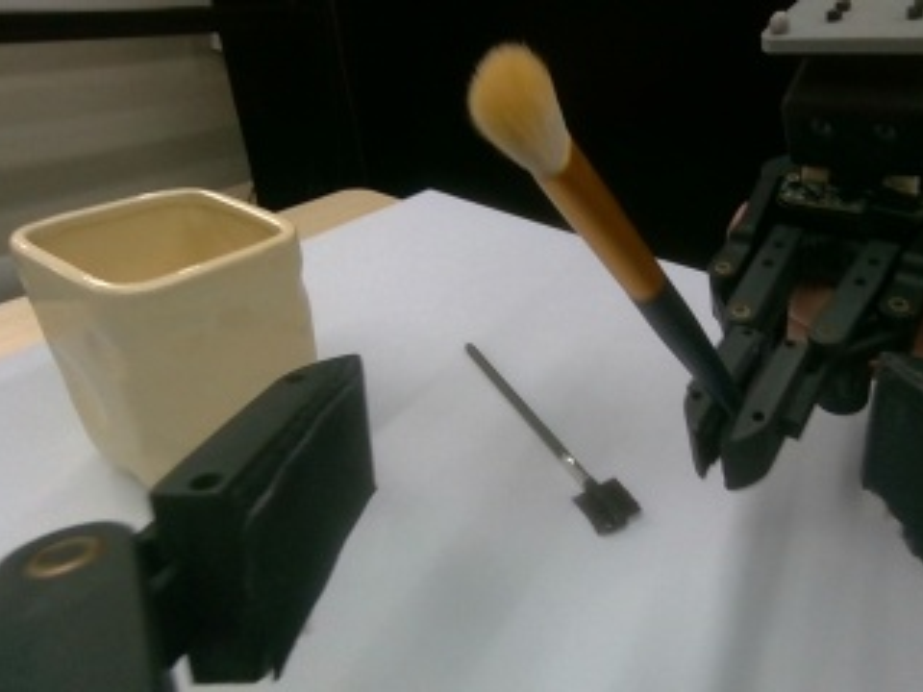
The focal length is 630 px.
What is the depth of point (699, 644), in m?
0.24
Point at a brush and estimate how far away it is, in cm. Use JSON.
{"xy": [511, 93], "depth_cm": 6.6}
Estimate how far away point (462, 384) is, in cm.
36.5
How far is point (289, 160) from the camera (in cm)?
130.4
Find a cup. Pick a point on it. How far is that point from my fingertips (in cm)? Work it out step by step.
Where the fingertips would meet: at (614, 382), depth ≈ 11.2 cm
Cup: at (160, 344), depth ≈ 22.5 cm
Ahead = object depth − fingertip depth = 22.5 − 11.2 = 11.3 cm
Right of the fingertips ≈ -15.4 cm
Down from the fingertips ≈ -0.7 cm
Distance = √(ahead² + right² + down²) = √(11.3² + (-15.4)² + (-0.7)²) = 19.1 cm
